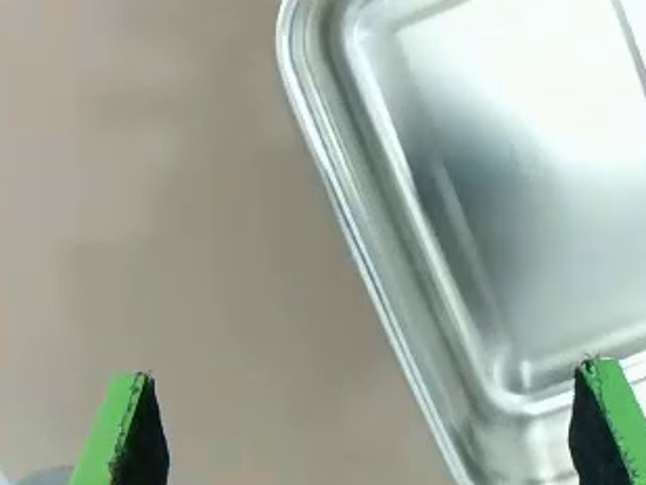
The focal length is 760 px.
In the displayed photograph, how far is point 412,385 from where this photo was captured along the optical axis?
0.862ft

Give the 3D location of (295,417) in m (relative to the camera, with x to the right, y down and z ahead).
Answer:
(-0.011, 0.067, 0.285)

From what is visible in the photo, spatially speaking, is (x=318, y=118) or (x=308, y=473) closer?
(x=318, y=118)

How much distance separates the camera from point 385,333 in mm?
268

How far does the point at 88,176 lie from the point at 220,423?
106 mm

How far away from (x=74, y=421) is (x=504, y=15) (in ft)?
0.753

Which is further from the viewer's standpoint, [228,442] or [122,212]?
[228,442]

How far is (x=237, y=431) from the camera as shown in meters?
0.290

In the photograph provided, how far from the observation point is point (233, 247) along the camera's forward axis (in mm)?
265

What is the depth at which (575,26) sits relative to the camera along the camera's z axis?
0.225 metres

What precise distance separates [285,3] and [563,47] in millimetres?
90

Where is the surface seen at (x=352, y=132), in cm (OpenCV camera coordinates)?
(0.9, -3.6, 24.6)

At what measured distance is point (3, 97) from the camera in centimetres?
25.9

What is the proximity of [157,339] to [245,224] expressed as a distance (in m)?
0.059

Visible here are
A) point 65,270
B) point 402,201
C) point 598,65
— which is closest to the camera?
point 598,65

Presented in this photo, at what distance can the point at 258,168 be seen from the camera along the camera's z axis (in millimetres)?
255

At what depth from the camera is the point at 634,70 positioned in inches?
8.91

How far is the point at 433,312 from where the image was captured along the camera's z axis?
10.36 inches

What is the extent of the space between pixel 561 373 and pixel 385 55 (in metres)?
0.130

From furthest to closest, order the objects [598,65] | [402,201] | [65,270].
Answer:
[65,270] → [402,201] → [598,65]

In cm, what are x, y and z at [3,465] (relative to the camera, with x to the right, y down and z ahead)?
(-14.5, 10.2, 31.4)
